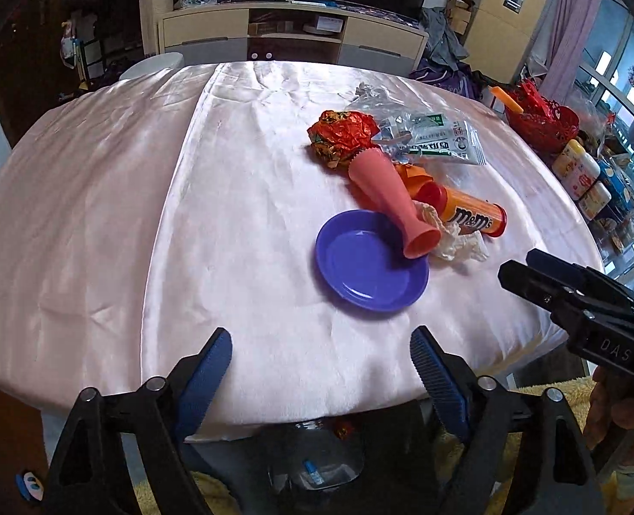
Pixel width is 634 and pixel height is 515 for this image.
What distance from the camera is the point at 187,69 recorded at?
0.33 metres

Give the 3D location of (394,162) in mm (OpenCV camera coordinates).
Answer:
(62, -77, 197)

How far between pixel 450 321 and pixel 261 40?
1616mm

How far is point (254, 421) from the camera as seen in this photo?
0.12 meters

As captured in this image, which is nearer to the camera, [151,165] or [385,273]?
[385,273]

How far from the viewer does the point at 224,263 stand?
0.16m

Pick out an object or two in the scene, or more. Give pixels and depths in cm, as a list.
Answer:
- dark bin (322, 468): 36.7 cm
- pink satin tablecloth (245, 190): 19.5 cm
- purple plate (371, 267): 17.5 cm
- crumpled red-orange foil wrapper (341, 137): 19.9 cm
- pink cup (386, 203): 17.5 cm

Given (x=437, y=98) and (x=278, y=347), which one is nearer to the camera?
(x=278, y=347)

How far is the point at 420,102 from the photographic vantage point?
368 mm

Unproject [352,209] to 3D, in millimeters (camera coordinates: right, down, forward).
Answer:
(28, -37, 203)

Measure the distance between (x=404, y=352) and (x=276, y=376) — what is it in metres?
0.08

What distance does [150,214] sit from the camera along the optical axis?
170 millimetres

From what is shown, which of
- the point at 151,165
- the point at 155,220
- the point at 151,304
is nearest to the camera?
the point at 151,304

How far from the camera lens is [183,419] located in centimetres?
6.4

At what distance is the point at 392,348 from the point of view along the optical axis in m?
0.15

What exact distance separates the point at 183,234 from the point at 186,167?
75 millimetres

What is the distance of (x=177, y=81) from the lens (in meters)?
0.30

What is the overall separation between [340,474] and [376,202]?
0.47m
